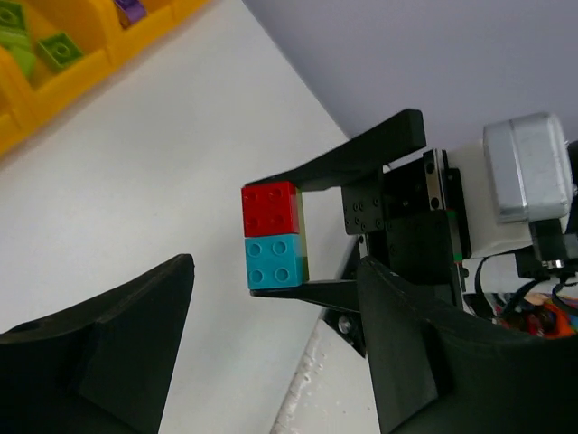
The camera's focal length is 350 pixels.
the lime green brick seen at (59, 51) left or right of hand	left
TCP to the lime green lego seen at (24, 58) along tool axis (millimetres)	243
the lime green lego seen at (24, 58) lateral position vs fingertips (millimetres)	240 left
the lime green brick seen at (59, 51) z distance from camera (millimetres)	363
